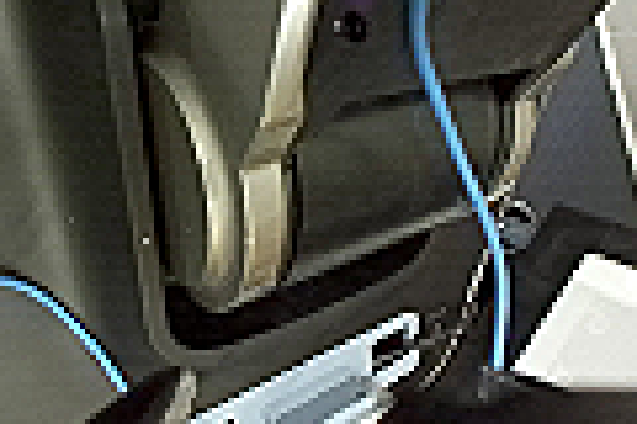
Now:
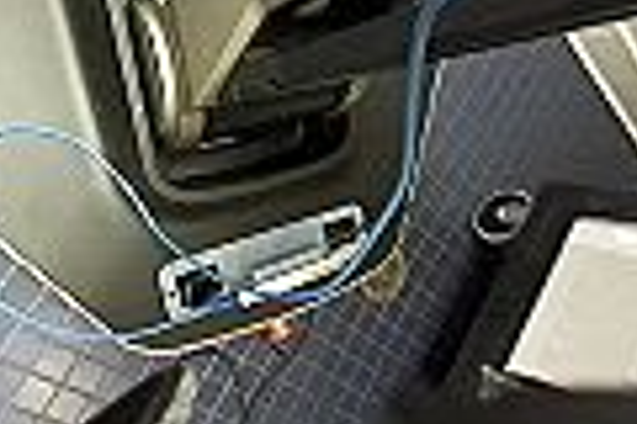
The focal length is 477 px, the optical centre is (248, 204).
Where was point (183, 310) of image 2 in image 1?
out of view
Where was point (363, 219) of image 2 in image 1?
[418, 330]
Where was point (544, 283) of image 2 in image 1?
[542, 320]
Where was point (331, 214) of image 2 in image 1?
[382, 329]
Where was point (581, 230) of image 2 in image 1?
[589, 269]
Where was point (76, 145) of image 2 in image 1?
[33, 286]
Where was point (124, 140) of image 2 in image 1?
[116, 281]
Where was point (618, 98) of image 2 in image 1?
[628, 101]
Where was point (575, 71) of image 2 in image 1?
[596, 69]
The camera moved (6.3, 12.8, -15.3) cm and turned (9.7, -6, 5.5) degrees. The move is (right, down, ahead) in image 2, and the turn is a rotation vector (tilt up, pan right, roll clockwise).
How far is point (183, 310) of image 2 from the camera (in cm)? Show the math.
Same point in image 1: out of view, so can't triangulate
Estimated depth: about 40.6 cm
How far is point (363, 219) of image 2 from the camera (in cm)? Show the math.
Same point in image 1: (418, 330)
Lens distortion: small
Corrected for the turn = (418, 330) rotated by (-9.7, 6, -5.5) degrees = (506, 408)
Parallax in y = 408 - 219 = 189 px
Pixels from centre = 408 - 204 = 204 px
Depth = (focal length * move down - pixels from centre * move ahead) / parallax = (477 * 12.8 - 204 * (-15.3)) / 189 = (6105.6 - (-3121.2)) / 189 = 9226.8 / 189 = 48.8 cm
